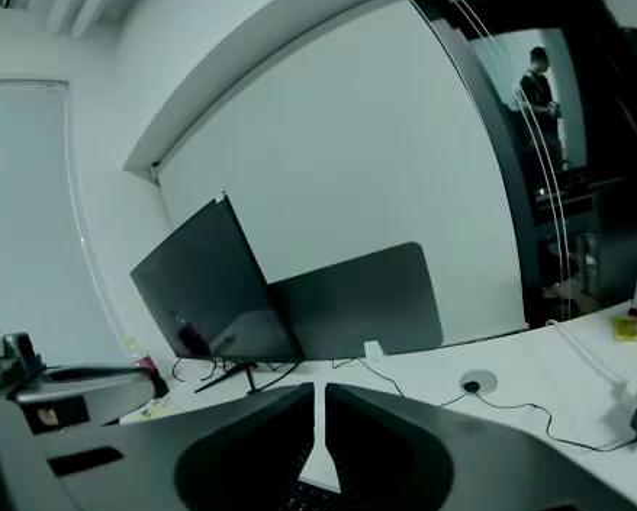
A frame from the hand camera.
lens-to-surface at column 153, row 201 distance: 99.1 cm
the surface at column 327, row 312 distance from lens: 49.6 cm
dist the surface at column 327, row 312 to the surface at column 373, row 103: 57.3 cm
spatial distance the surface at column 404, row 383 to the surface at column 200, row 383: 68.3 cm
